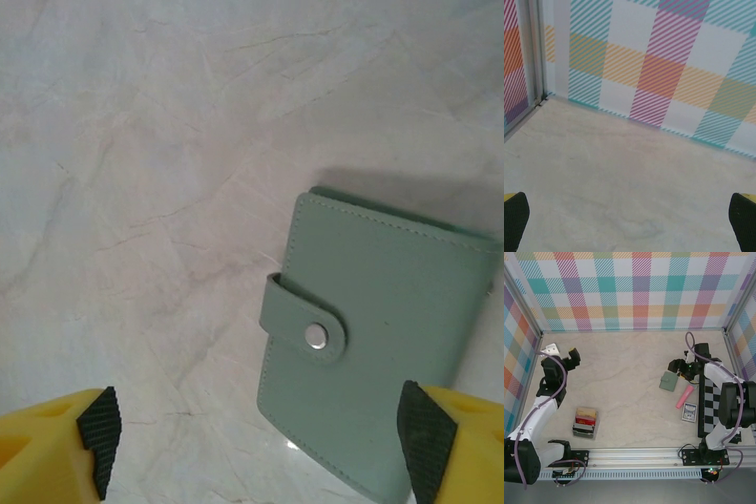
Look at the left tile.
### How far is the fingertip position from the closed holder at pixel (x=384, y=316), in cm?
7.1

